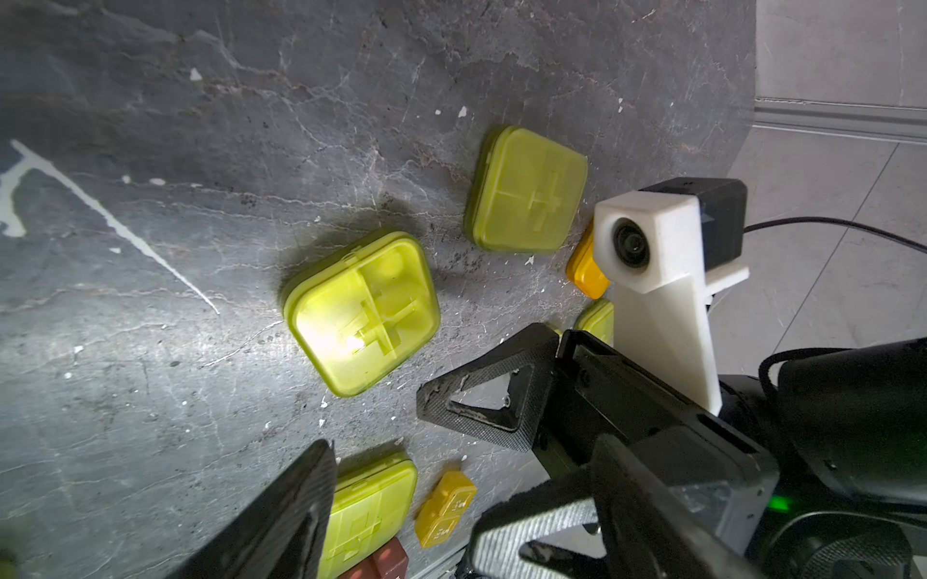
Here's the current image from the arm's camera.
**How far away is the orange pillbox at x=585, y=271 from the hand's fingertips? A rough figure will do.**
25 cm

